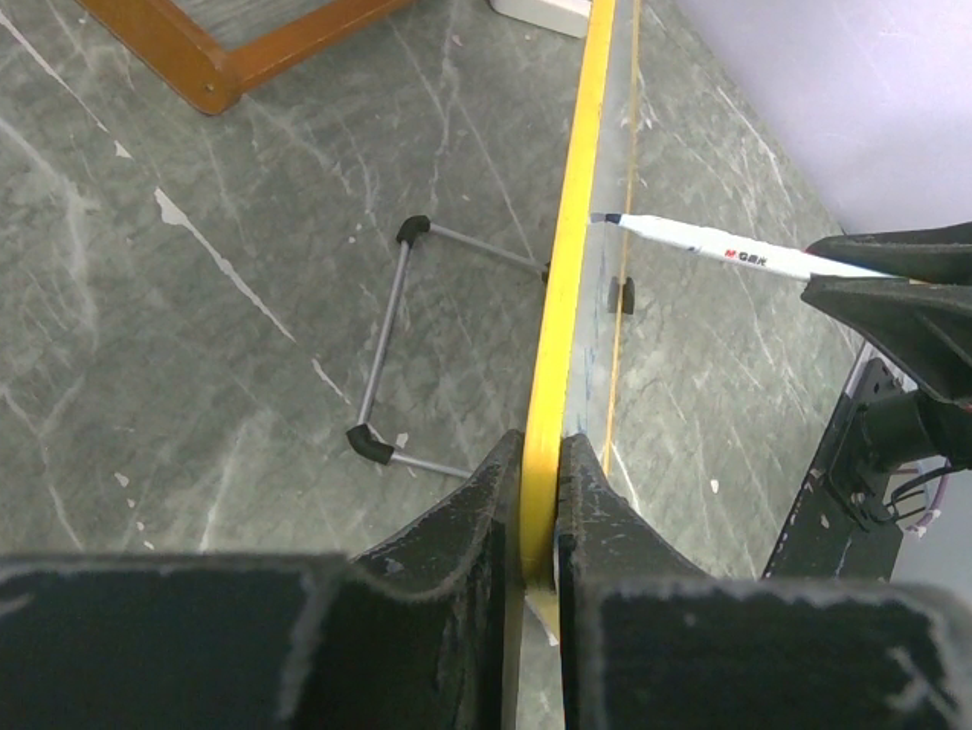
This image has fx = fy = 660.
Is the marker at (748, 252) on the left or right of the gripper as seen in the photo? Right
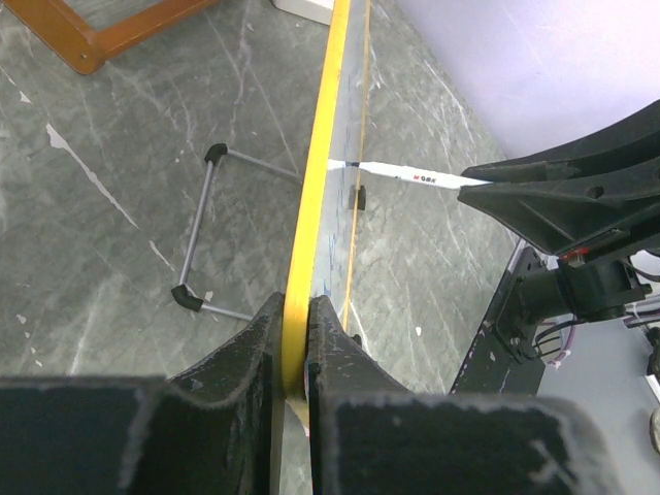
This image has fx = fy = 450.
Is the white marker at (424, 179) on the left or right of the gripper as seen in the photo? Right
